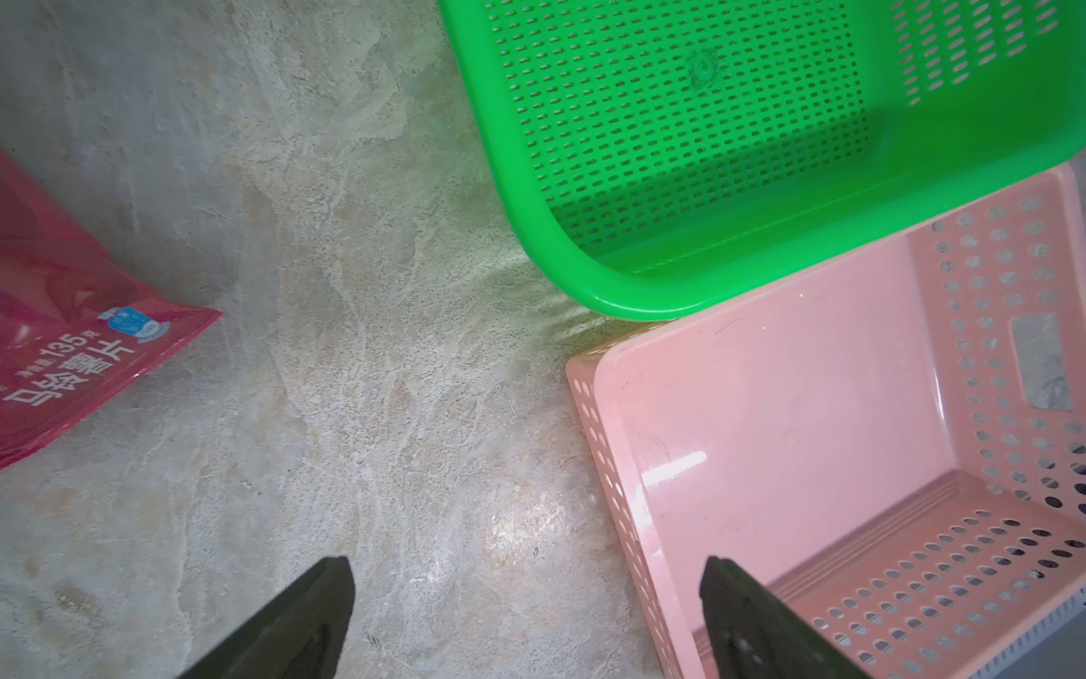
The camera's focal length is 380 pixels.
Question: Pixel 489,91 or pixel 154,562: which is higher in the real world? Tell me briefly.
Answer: Pixel 489,91 is higher.

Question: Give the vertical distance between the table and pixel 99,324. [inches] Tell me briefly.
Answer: Its height is 2.2 inches.

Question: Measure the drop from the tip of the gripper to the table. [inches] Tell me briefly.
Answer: I'd estimate 5.7 inches.

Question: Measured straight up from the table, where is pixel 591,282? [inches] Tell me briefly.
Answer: Its height is 3.7 inches.

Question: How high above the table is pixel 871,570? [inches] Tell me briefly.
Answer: Its height is 0.8 inches.

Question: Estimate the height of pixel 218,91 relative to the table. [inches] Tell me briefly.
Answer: It's 0.0 inches up.

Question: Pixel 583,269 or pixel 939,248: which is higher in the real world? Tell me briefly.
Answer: Pixel 583,269 is higher.

